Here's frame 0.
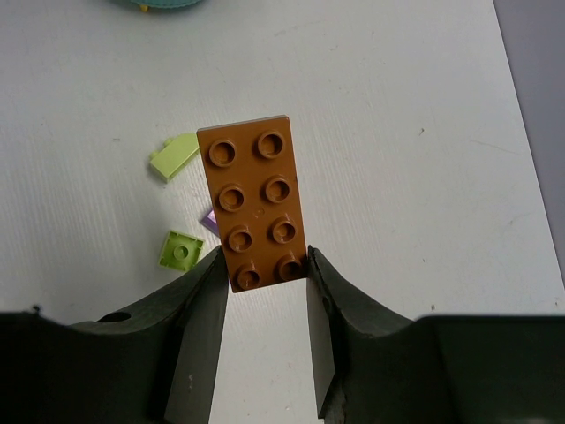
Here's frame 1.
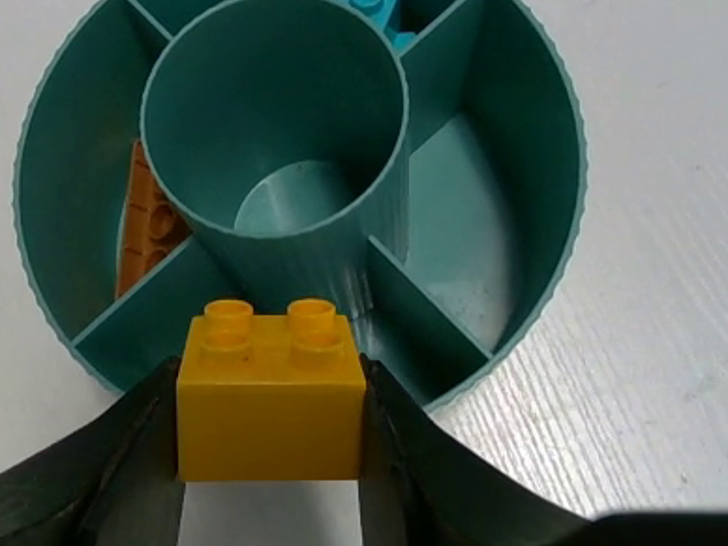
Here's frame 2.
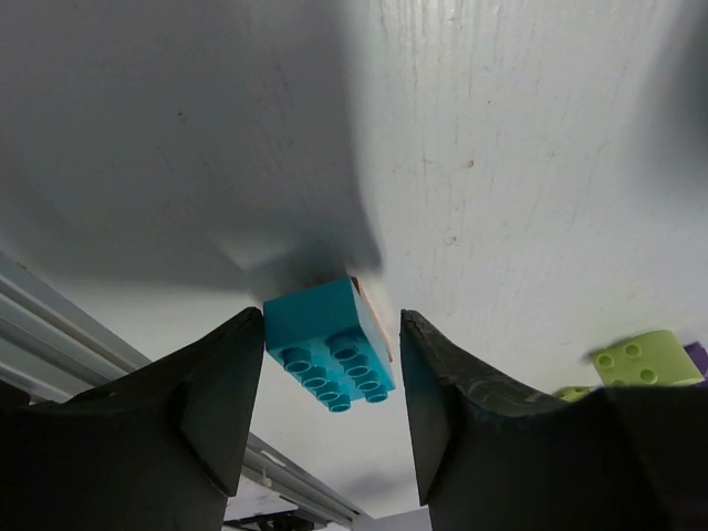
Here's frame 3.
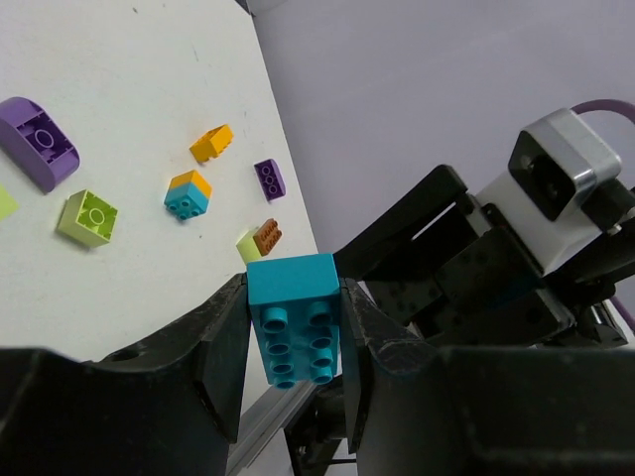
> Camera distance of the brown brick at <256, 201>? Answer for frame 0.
Close to 13 cm.
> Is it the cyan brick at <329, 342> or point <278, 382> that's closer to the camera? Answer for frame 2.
The cyan brick at <329, 342>, I think.
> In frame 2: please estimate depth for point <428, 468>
About 9 cm from the camera.
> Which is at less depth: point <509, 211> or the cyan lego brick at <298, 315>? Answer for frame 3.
The cyan lego brick at <298, 315>, I think.
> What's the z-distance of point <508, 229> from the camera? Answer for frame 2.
15 cm.
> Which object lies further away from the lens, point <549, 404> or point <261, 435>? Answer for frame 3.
Point <261, 435> lies farther out.
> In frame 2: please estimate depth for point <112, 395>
That's 7 cm.
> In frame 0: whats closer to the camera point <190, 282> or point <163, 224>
Should be point <190, 282>.
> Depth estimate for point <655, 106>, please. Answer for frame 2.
Roughly 12 cm from the viewpoint.
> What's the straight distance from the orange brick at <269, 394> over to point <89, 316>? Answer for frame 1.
About 11 cm.
